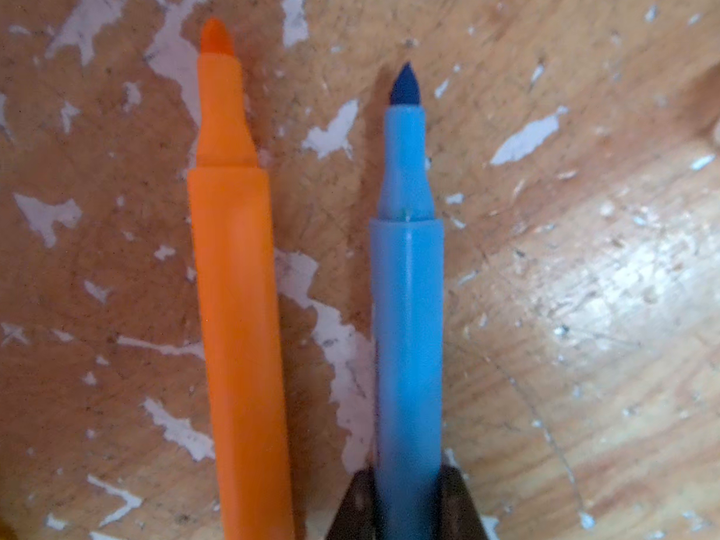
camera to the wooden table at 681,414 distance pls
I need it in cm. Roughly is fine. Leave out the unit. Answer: 8
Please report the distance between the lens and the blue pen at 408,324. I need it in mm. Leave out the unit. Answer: 76
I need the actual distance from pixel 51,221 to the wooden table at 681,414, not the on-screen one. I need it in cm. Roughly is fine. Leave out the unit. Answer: 15
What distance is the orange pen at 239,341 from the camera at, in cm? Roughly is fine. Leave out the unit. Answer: 9
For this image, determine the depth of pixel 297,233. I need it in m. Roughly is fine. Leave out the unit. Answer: 0.09
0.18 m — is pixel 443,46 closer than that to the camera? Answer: Yes
